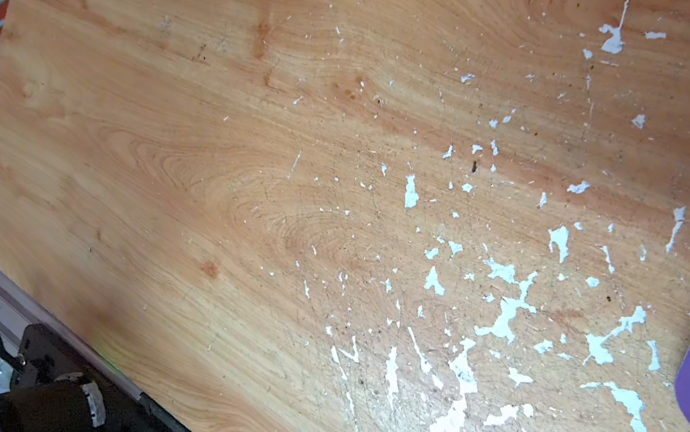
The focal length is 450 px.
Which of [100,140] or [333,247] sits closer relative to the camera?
[333,247]

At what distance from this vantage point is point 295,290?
0.332 meters

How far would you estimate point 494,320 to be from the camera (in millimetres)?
256

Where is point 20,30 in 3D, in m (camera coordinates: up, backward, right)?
(0.168, -0.524, -0.315)

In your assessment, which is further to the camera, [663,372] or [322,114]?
[322,114]

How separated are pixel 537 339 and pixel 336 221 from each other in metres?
0.152

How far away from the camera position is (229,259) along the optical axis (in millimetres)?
366

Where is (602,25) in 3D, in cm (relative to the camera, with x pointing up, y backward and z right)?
(9.9, -24.2, 14.6)

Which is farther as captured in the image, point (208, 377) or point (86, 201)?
point (86, 201)

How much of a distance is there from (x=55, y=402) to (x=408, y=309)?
29.8cm

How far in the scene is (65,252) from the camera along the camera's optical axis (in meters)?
0.466

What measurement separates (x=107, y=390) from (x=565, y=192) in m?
0.401

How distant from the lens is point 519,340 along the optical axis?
0.248 meters

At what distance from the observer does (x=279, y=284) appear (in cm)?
34.0

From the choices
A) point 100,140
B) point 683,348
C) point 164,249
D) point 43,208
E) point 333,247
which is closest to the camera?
point 683,348

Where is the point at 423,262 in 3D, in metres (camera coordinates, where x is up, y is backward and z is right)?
(-0.028, -0.283, 0.052)

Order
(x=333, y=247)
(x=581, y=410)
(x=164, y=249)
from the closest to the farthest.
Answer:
1. (x=581, y=410)
2. (x=333, y=247)
3. (x=164, y=249)

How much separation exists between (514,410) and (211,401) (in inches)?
9.25

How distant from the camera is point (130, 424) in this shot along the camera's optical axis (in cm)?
39.7

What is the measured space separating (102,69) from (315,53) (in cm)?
22.7

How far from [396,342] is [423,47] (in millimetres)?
179

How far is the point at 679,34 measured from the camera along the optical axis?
0.727ft

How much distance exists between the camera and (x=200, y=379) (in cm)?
37.1
